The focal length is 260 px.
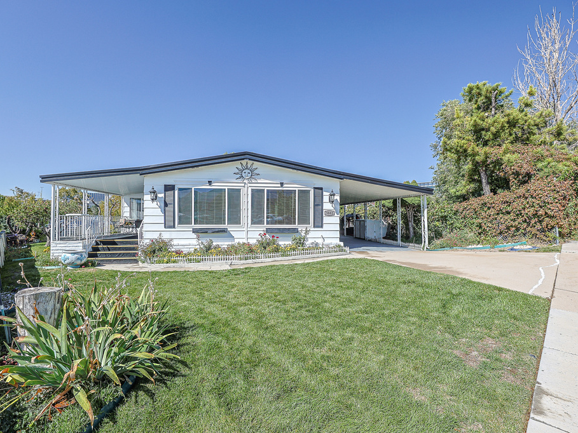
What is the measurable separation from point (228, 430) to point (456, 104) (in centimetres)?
2538

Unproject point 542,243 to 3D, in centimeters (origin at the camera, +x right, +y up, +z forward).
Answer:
(988, -105, 1062)

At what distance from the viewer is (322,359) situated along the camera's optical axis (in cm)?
275

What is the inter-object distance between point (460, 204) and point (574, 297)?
9.04 metres

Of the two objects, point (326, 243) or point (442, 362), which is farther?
point (326, 243)

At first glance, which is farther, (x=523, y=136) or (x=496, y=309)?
(x=523, y=136)

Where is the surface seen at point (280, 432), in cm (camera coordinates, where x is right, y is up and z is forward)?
(-7, -152, 186)

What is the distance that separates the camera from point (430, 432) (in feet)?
6.18

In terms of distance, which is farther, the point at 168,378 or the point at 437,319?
the point at 437,319

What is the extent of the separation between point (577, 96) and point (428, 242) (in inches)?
558

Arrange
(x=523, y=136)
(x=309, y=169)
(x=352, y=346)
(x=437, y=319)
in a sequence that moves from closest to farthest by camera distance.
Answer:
1. (x=352, y=346)
2. (x=437, y=319)
3. (x=309, y=169)
4. (x=523, y=136)

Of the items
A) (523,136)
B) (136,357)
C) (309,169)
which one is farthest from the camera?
(523,136)

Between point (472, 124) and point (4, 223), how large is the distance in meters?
23.8

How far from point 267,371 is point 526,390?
2.24 meters

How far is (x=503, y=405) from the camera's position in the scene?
7.03 ft

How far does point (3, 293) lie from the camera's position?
4.63 meters

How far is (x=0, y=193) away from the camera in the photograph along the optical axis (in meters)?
14.5

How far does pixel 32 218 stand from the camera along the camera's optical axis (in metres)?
13.0

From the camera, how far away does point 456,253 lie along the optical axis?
32.5 ft

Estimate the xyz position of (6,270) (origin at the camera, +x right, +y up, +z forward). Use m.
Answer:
(-7.47, -1.43, 6.77)

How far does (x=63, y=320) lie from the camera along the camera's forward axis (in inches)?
78.8

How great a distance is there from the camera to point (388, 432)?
188 cm

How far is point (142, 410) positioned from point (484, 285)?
567 centimetres
